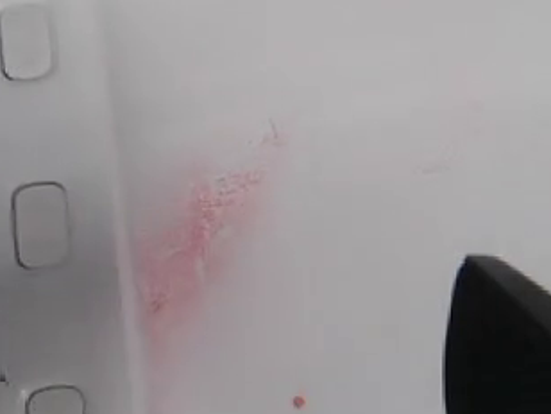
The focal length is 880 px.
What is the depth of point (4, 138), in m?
0.193
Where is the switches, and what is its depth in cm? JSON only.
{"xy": [38, 224], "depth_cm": 18.8}
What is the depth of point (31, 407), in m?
0.178
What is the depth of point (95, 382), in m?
0.181
